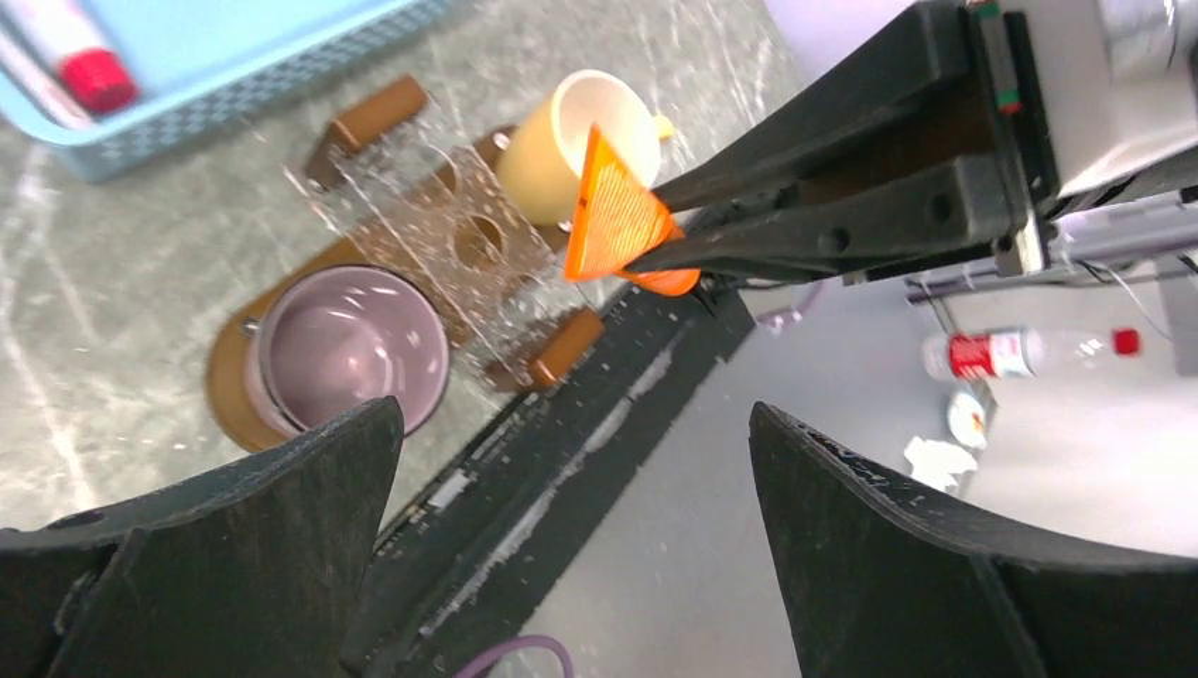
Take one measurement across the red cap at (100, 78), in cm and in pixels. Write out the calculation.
True size ≈ 2.7 cm
Edges: (74, 96), (121, 65)
Size in the image = √((121 - 74)² + (96 - 65)²) = 56 px
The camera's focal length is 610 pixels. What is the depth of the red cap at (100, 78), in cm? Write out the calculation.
Distance = focal length × true size / size in the image = 610 × 2.7 / 56 = 29.4 cm
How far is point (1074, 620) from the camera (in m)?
0.050
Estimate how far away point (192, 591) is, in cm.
7.4
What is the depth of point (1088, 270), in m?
0.724
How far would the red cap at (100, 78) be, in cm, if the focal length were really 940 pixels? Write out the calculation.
Distance = focal length × true size / size in the image = 940 × 2.7 / 56 = 45.3 cm
